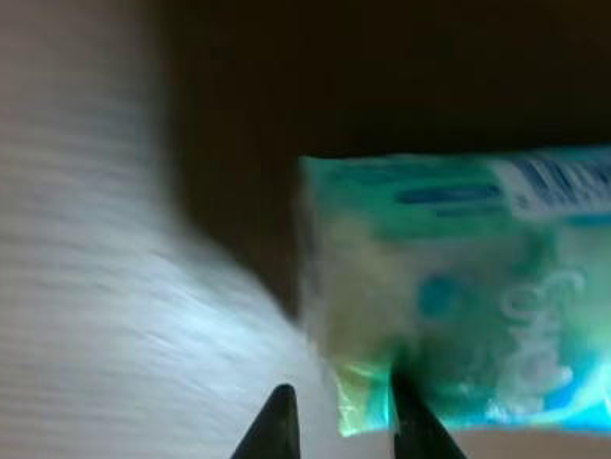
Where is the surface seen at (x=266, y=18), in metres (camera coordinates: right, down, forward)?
(-0.007, -0.036, 0.088)

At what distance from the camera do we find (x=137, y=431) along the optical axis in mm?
123

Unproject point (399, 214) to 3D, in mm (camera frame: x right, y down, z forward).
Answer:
(15, -2, 80)

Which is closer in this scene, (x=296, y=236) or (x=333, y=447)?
(x=296, y=236)

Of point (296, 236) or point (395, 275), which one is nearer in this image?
point (395, 275)

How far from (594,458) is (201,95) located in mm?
136

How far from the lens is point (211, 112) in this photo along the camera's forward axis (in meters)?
0.09

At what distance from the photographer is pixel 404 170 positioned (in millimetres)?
89

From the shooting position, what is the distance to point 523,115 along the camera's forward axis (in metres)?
0.10

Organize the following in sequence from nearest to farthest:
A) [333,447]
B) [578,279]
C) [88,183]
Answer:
[578,279] → [88,183] → [333,447]

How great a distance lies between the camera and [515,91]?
94 mm

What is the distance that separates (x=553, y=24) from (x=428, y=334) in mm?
60

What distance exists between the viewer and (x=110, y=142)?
95 millimetres

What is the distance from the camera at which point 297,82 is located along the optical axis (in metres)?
0.09

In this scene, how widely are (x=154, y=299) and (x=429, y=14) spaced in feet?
0.25

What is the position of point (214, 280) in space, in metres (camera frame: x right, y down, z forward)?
(-0.019, 0.011, 0.108)

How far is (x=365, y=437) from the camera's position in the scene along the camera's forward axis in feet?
0.42

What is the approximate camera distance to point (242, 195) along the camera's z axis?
3.95 inches

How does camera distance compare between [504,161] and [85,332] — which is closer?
[504,161]

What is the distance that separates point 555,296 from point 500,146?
3.3cm

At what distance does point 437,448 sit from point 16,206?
87mm

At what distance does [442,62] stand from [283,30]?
1.14 inches

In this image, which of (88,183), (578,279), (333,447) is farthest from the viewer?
(333,447)
